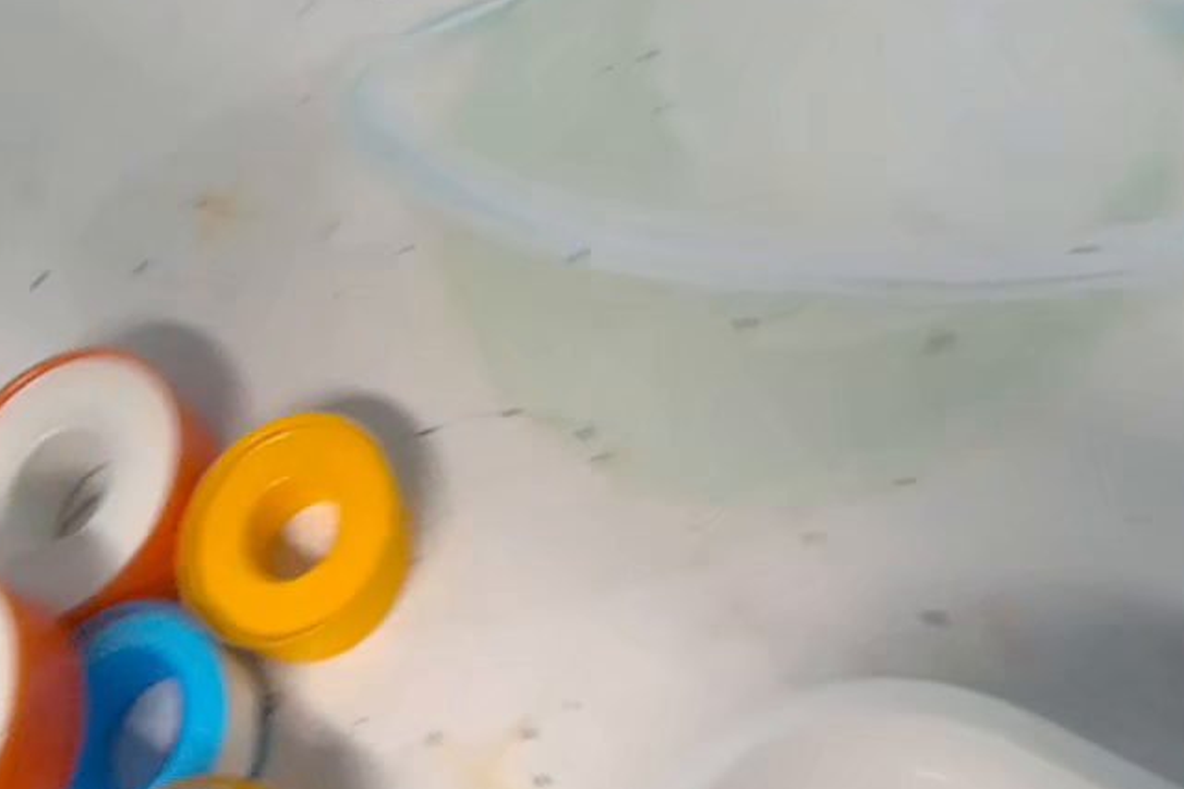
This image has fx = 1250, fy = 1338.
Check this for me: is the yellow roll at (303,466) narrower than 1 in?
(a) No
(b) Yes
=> (a)
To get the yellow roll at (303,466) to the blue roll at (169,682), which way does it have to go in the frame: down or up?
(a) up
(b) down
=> (b)
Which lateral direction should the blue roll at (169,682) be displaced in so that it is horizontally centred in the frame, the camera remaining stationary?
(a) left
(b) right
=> (b)
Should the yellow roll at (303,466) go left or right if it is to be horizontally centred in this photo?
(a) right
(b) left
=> (a)
